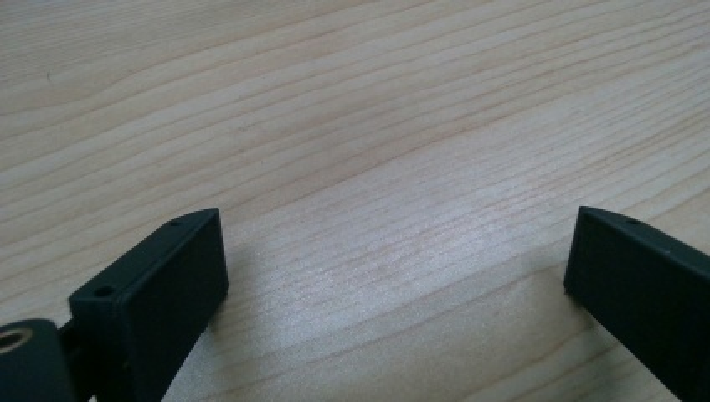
- Quick one: depth of the surface at (x=362, y=143)?
A. 6.4 centimeters B. 13.1 centimeters C. 3.1 centimeters D. 27.0 centimeters
- B
- what is distance between the surface at (x=565, y=335) and the surface at (x=362, y=143)
A. 16.9 centimeters B. 8.7 centimeters C. 32.7 centimeters D. 4.5 centimeters
- B
- Say which is nearer to the lens: the surface at (x=494, y=223) or the surface at (x=588, y=257).
A. the surface at (x=494, y=223) B. the surface at (x=588, y=257)
- B
- How much distance separates the camera from the surface at (x=473, y=151)?
A. 26.7 centimeters B. 13.0 centimeters C. 54.8 centimeters
- B
- Compared to the surface at (x=565, y=335), how much farther from the lens is the surface at (x=380, y=27)?
A. 5.6 centimeters B. 3.3 centimeters
- A
- Quick one: depth of the surface at (x=385, y=327)?
A. 10.3 centimeters B. 4.8 centimeters C. 2.2 centimeters
- A
